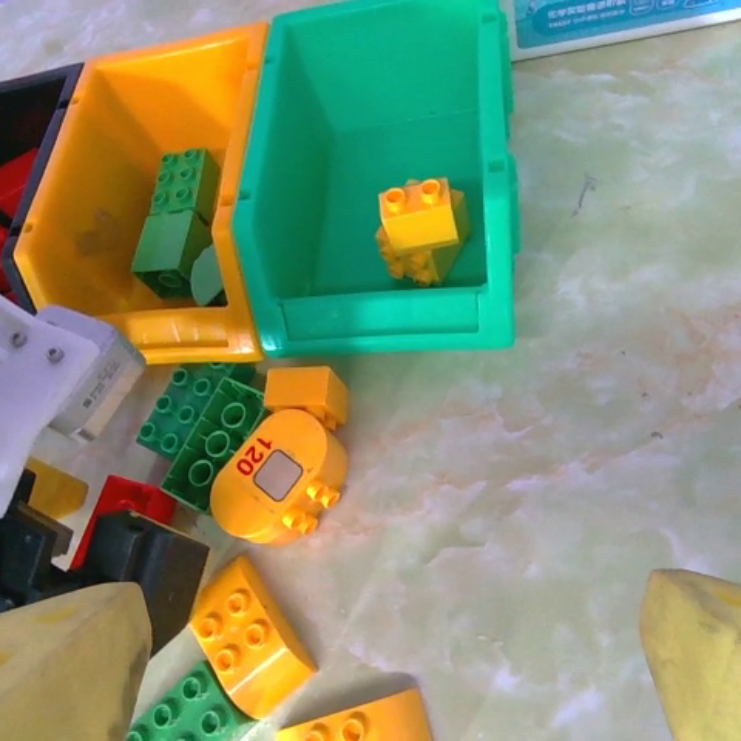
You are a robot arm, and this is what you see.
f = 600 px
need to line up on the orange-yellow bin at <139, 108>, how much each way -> The move is 15.3 cm to the left and 6.5 cm up.
